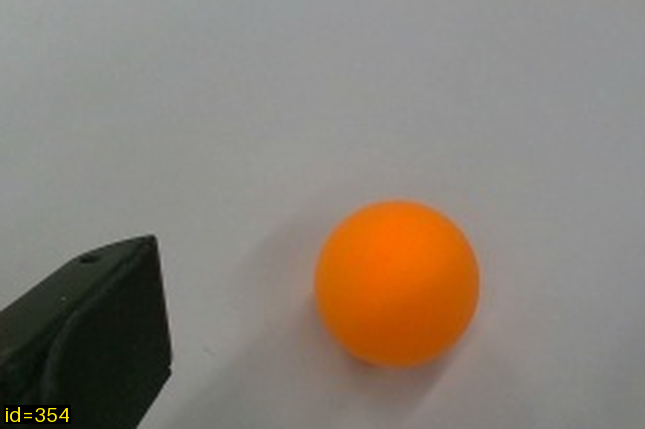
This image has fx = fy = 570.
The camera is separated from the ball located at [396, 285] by 5 in.
